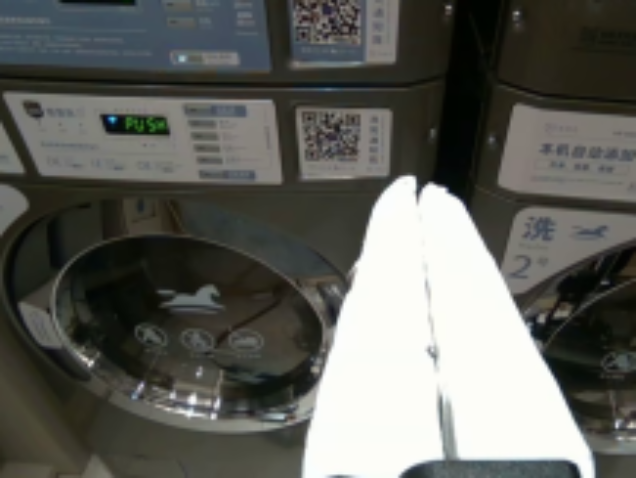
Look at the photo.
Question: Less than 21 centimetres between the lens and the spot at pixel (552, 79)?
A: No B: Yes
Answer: A

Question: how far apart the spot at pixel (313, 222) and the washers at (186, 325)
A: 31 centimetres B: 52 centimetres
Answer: A

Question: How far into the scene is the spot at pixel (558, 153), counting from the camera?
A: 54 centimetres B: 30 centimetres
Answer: A

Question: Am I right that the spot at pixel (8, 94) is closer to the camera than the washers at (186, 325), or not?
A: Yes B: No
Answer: A

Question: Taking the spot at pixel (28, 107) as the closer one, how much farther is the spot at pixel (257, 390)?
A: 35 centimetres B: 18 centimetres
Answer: A

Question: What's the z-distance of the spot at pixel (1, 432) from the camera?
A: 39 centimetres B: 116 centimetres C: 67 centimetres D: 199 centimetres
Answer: B

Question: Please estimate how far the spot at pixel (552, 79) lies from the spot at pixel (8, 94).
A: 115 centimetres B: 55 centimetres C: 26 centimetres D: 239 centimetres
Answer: B

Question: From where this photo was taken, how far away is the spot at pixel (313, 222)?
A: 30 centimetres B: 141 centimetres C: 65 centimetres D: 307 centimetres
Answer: C

